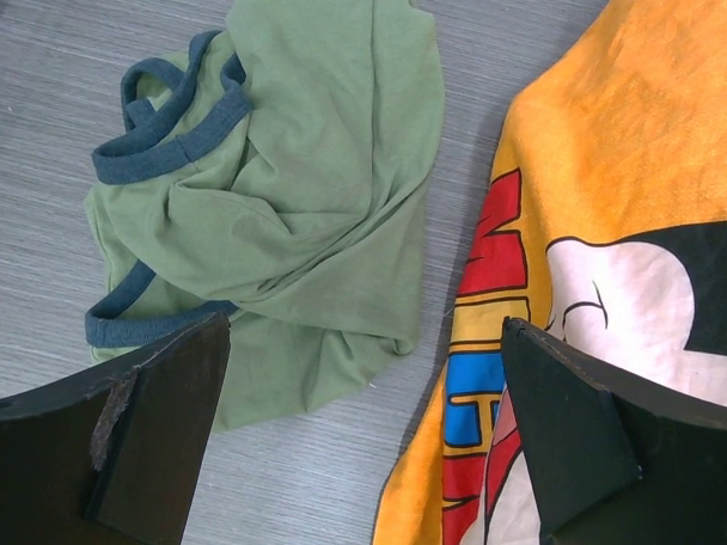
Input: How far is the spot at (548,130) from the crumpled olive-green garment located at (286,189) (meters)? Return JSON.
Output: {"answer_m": 0.160}
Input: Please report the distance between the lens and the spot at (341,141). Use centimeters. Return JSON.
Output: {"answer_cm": 28.6}
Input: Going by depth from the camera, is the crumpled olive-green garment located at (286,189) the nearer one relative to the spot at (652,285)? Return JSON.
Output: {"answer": false}
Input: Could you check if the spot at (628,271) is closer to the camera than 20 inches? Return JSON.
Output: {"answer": true}
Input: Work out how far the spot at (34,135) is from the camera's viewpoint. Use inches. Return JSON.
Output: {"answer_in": 13.0}
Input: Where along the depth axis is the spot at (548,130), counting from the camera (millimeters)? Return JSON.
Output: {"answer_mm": 277}
